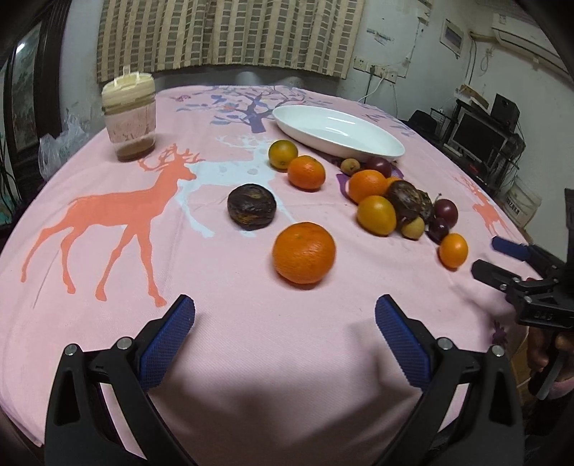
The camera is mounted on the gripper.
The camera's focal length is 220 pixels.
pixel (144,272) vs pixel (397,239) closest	pixel (144,272)
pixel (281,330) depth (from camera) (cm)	12.8
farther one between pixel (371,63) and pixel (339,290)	pixel (371,63)
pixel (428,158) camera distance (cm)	43.9
